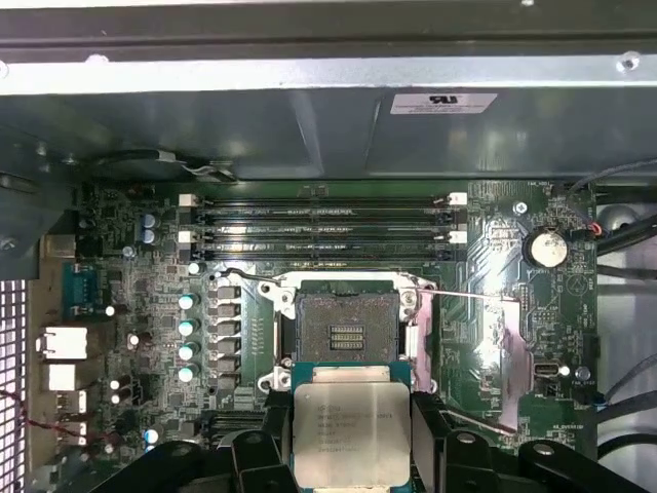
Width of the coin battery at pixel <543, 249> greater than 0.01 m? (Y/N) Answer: Y.
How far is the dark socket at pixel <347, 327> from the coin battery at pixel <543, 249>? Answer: The distance is about 0.118 m.
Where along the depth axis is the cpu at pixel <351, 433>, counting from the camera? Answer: It's roughly 0.150 m from the lens.
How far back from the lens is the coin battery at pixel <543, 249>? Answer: 0.227 m.
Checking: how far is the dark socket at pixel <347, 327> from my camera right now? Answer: That's 0.233 m.
